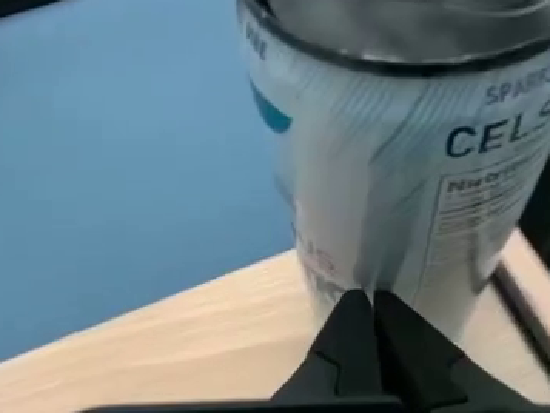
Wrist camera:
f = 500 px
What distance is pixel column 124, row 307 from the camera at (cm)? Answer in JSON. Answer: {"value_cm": 27.7}
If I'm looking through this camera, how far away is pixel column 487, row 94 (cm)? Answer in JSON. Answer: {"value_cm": 7.7}
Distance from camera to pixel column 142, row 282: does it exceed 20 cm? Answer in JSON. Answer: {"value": true}
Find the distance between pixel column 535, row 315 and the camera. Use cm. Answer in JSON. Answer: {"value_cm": 18.8}
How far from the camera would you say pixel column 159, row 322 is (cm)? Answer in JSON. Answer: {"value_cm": 21.7}
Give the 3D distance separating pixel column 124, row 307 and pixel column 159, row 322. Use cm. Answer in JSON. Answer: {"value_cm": 6.8}
